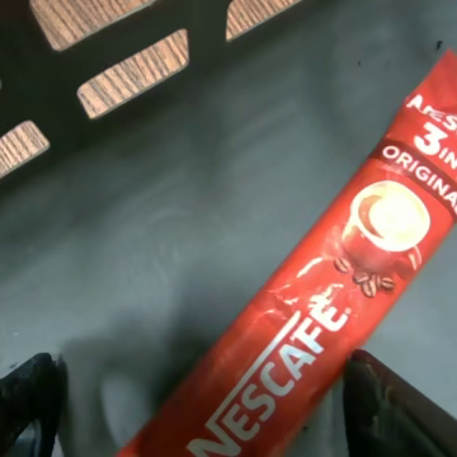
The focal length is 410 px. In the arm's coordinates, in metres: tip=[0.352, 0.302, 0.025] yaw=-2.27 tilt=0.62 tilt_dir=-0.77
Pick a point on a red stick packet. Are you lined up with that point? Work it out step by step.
Red stick packet: at (238, 408)
Going straight down, the gripper lands at: (200, 375)
Gap right in the picture ≈ 0.008 m
Gap up in the picture ≈ -0.006 m
Picture right, in the arm's axes = (cos(yaw), sin(yaw)) = (cos(-2.27), sin(-2.27)) = (-0.644, -0.765)
Picture up, in the arm's axes = (-sin(yaw), cos(yaw)) = (0.765, -0.644)
Move = gap right * picture right + gap up * picture up = 0.008 * (-0.644, -0.765) + (-0.006) * (0.765, -0.644) = (-0.010, -0.002) m
Target = tip + move = (0.352, 0.302) + (-0.010, -0.002) = (0.342, 0.300) m
Distance to move = sqrt((-0.010)^2 + (-0.002)^2) = 0.010 m
Lined up (within 0.02 m)? 0.010 < 0.02, so yes
